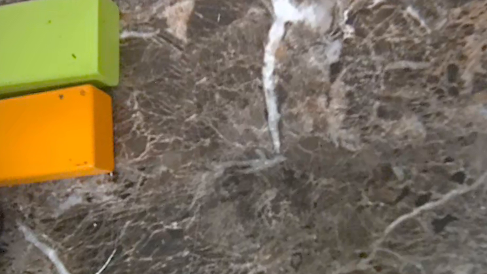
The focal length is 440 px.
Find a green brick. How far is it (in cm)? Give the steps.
Location: (44, 44)
Edges: (35, 0), (43, 89)
Apparent span = sqrt((43 - 35)**2 + (89 - 0)**2) = 89 px
Actual span ~ 3.2 cm
Depth = focal length * actual span / apparent span = 440 * 3.2 / 89 = 15.8 cm
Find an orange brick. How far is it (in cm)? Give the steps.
Location: (40, 136)
Edges: (29, 95), (40, 181)
Apparent span = sqrt((40 - 29)**2 + (181 - 95)**2) = 87 px
Actual span ~ 3.0 cm
Depth = focal length * actual span / apparent span = 440 * 3.0 / 87 = 15.2 cm
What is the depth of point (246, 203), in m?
0.154
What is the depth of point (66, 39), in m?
0.160
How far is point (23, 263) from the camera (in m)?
0.172
